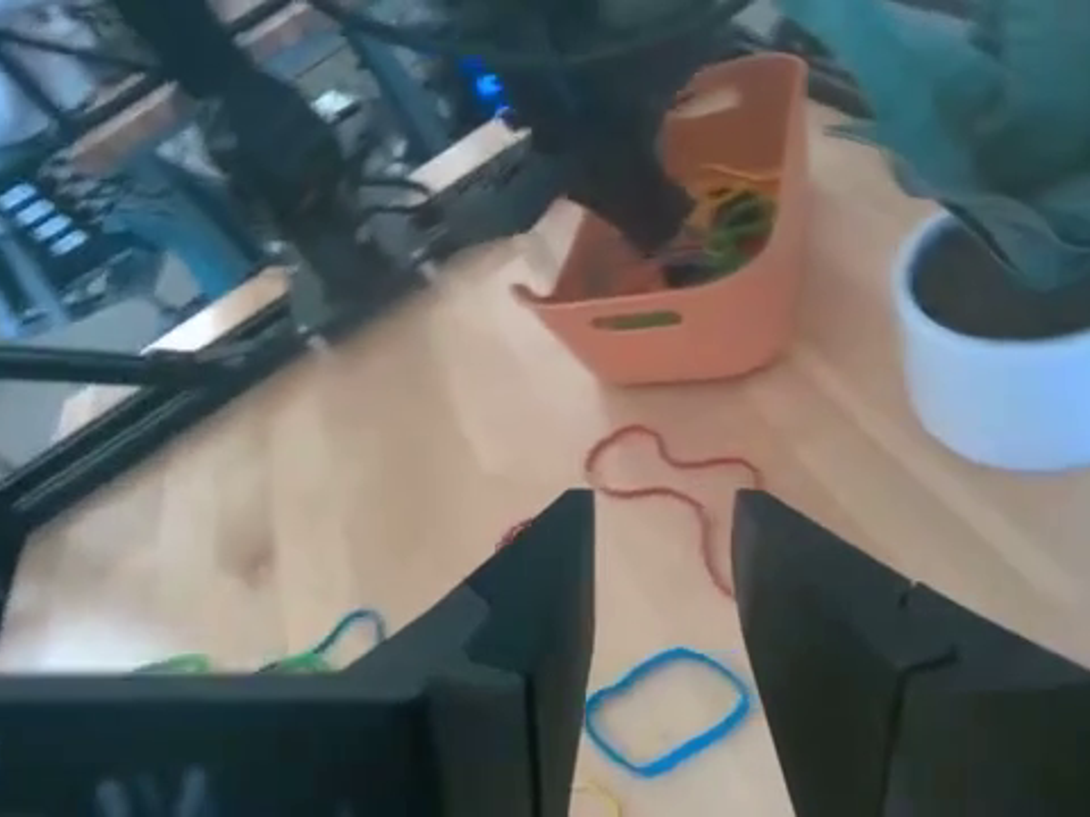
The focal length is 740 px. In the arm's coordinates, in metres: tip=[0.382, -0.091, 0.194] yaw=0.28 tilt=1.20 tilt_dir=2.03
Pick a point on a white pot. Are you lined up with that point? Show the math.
White pot: pixel (1036, 405)
Spot straight below the gripper: below the image
Offset right in the image ≈ 0.097 m
Offset up in the image ≈ 0.130 m
Image right, in the arm's axes = (cos(yaw), sin(yaw)) = (cos(0.28), sin(0.28)) = (0.961, 0.276)
Image up, in the arm's axes = (-sin(yaw), cos(yaw)) = (-0.276, 0.961)
Move = offset right * image right + offset up * image up = 0.097 * (0.961, 0.276) + 0.130 * (-0.276, 0.961) = (0.057, 0.152) m
Goal = tip + move = (0.382, -0.091) + (0.057, 0.152) = (0.439, 0.061) m
Length of the move = sqrt(0.057^2 + 0.152^2) = 0.162 m
Lined up (within 0.02 m)? 0.162 >= 0.02, so no
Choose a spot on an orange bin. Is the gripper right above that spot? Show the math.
Orange bin: pixel (652, 332)
Spot straight below the gripper: below the image
Offset right in the image ≈ -0.045 m
Offset up in the image ≈ 0.223 m
Image right, in the arm's axes = (cos(yaw), sin(yaw)) = (cos(0.28), sin(0.28)) = (0.961, 0.276)
Image up, in the arm's axes = (-sin(yaw), cos(yaw)) = (-0.276, 0.961)
Move = offset right * image right + offset up * image up = -0.045 * (0.961, 0.276) + 0.223 * (-0.276, 0.961) = (-0.105, 0.202) m
Goal = tip + move = (0.382, -0.091) + (-0.105, 0.202) = (0.277, 0.111) m
Length of the move = sqrt((-0.105)^2 + 0.202^2) = 0.228 m
Lined up (within 0.02 m)? 0.228 >= 0.02, so no
